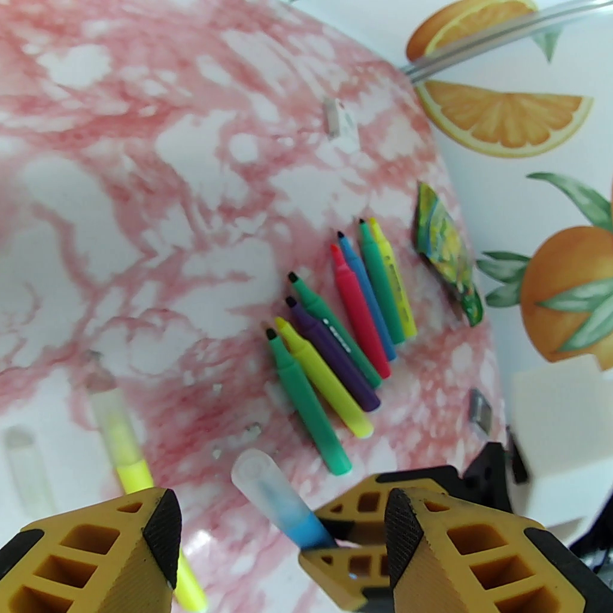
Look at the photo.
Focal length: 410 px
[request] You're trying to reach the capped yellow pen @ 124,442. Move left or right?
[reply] left
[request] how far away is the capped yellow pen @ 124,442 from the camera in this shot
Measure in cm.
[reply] 16.8
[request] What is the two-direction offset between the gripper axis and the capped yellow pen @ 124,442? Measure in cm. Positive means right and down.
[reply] -6.3, 4.8
